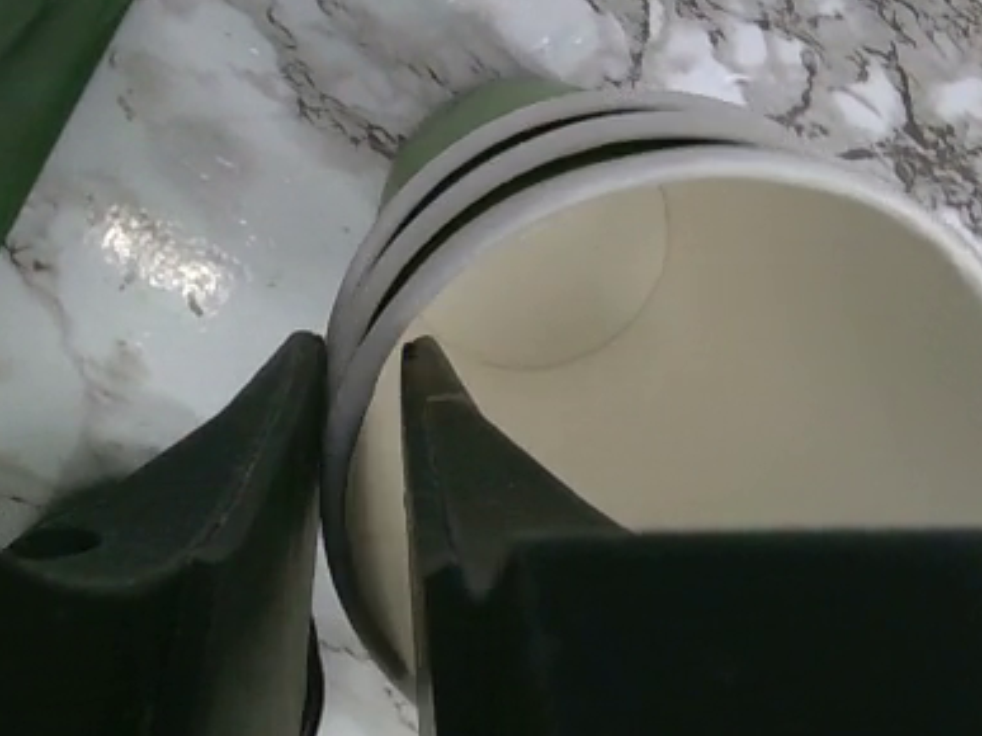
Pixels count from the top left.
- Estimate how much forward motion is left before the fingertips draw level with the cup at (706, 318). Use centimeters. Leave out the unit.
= 3.1
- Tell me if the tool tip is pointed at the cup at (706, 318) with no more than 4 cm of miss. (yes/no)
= No.
